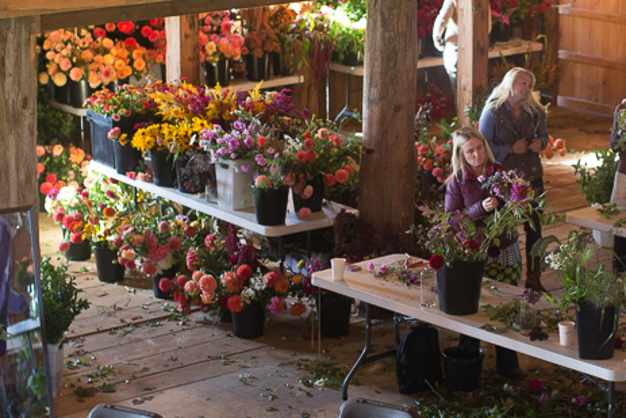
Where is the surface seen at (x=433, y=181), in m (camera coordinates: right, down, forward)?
(0.87, -0.20, 10.27)

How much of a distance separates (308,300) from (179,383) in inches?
50.3

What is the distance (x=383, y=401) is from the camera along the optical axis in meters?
8.44

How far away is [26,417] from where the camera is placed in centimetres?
819

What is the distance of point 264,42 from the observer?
11.9 metres

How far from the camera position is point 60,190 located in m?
11.4

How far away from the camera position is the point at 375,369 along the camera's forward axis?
29.5 feet

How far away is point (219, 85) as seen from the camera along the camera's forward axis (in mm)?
11462

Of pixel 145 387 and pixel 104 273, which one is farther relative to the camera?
pixel 104 273

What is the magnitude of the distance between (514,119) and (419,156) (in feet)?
3.87

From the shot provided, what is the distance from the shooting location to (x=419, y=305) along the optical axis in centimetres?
794

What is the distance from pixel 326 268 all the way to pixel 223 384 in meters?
1.19

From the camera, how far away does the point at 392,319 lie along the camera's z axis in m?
9.80

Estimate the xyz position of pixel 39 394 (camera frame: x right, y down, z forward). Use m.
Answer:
(-1.54, 1.05, 8.23)

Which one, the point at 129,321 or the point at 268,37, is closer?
the point at 129,321

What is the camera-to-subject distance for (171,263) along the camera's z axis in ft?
33.4

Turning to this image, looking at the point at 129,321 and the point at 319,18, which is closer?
the point at 129,321

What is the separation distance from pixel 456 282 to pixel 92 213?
4.06m

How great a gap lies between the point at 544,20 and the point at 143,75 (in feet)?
20.2

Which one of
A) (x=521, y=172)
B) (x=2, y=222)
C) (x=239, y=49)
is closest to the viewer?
(x=2, y=222)

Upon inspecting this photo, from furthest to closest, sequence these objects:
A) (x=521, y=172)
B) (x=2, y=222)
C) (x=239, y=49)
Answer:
(x=239, y=49)
(x=521, y=172)
(x=2, y=222)

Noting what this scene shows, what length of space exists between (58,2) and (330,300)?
283 cm

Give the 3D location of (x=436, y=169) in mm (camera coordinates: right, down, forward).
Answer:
(884, -282, 10177)
